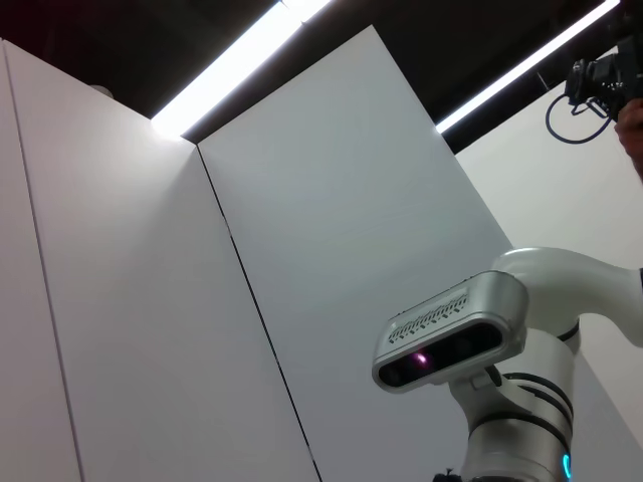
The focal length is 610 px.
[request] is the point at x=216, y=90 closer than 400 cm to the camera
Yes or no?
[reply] yes
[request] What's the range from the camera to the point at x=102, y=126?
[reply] 108.0 cm
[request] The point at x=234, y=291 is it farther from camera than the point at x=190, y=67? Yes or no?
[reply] no
